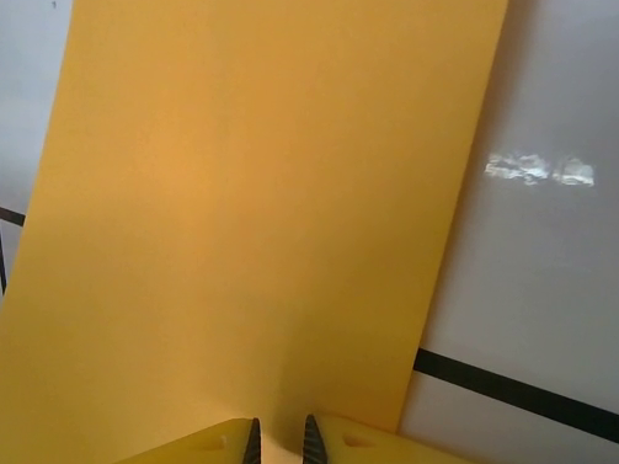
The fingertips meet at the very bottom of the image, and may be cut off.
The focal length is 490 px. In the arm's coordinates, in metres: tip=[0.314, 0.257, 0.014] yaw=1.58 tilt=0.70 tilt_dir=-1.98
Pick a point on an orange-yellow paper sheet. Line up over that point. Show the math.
Orange-yellow paper sheet: pixel (263, 124)
Spot straight below the gripper: (296, 433)
Offset right in the picture ≈ -0.004 m
Offset up in the picture ≈ 0.059 m
Picture right, in the arm's axes = (cos(yaw), sin(yaw)) = (cos(1.58), sin(1.58)) = (-0.009, 1.000)
Picture up, in the arm's axes = (-sin(yaw), cos(yaw)) = (-1.000, -0.009)
Move = offset right × picture right + offset up × picture up = -0.004 × (-0.009, 1.000) + 0.059 × (-1.000, -0.009) = (-0.059, -0.005) m
Target = tip + move = (0.314, 0.257) + (-0.059, -0.005) = (0.255, 0.252) m
Length of the move = √((-0.059)² + (-0.005)²) = 0.059 m
Already lined up (within 0.02 m)? 0.059 ≥ 0.02, so no
